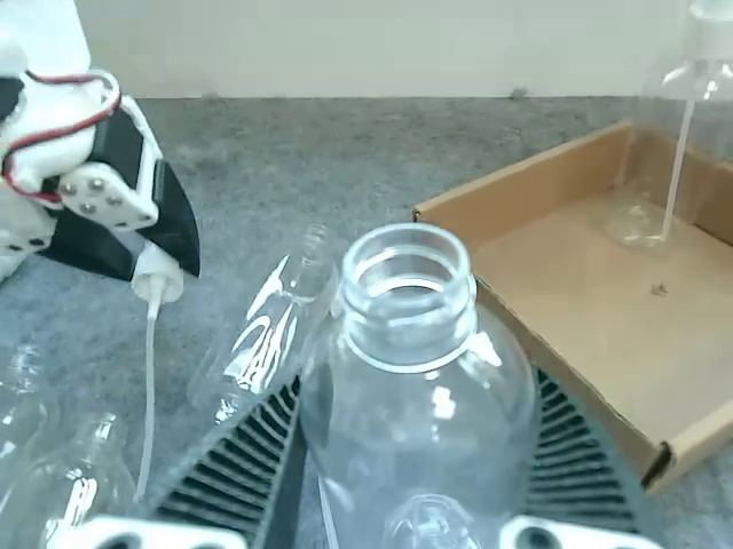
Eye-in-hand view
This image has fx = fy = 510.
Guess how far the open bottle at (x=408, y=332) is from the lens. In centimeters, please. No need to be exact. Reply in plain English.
The z-distance from the camera to the open bottle at (x=408, y=332) is 9cm.

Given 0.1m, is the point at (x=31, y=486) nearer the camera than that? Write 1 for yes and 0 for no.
0

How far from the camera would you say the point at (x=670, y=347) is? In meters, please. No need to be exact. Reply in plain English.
The point at (x=670, y=347) is at a depth of 0.23m.

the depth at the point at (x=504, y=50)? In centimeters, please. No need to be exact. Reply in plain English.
The point at (x=504, y=50) appears at a camera distance of 40cm.

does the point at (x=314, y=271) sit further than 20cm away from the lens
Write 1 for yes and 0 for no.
1

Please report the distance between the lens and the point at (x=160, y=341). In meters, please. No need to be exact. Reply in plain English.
Along the camera's viewing axis, the point at (x=160, y=341) is 0.27m out.

